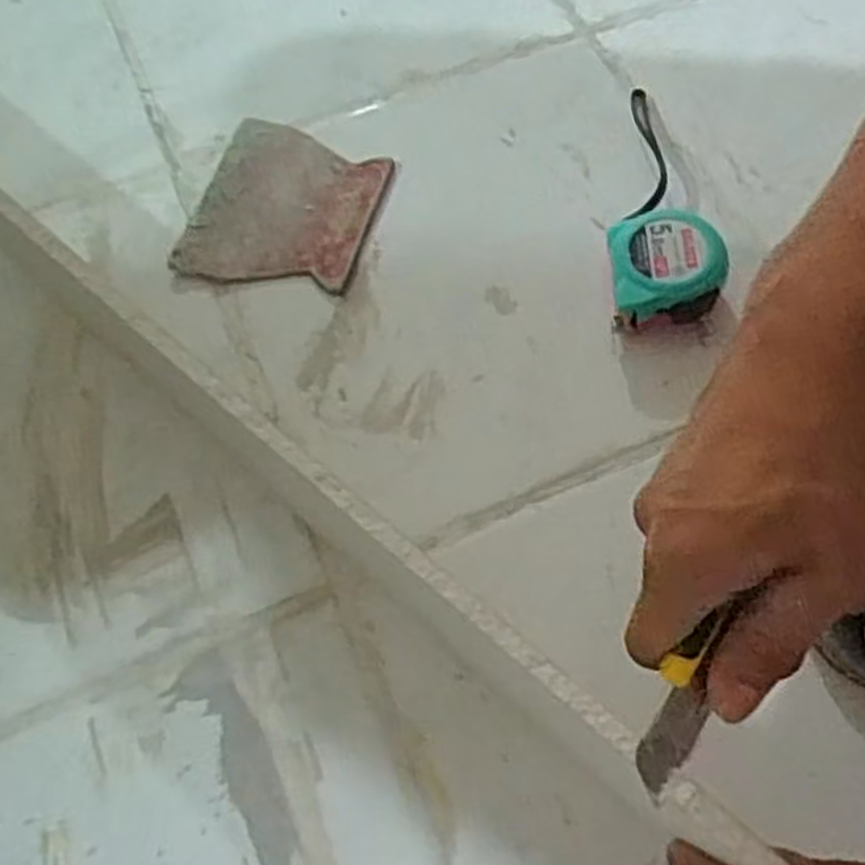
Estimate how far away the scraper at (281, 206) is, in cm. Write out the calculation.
Opposite edges: (204, 191), (364, 243)
Real size ≈ 10.5 cm
Size in pixels = √((364 − 204)² + (243 − 191)²) = 168 px
Focal length ≈ 930 px
Depth = focal length × real size ÷ size in pixels = 930 × 10.5 ÷ 168 = 58.1 cm
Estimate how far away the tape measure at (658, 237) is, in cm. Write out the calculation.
Opposite edges: (644, 90), (670, 320)
Real size ≈ 14.2 cm
Size in pixels = √((670 − 644)² + (320 − 90)²) = 231 px
Depth = focal length × real size ÷ size in pixels = 930 × 14.2 ÷ 231 = 57.2 cm
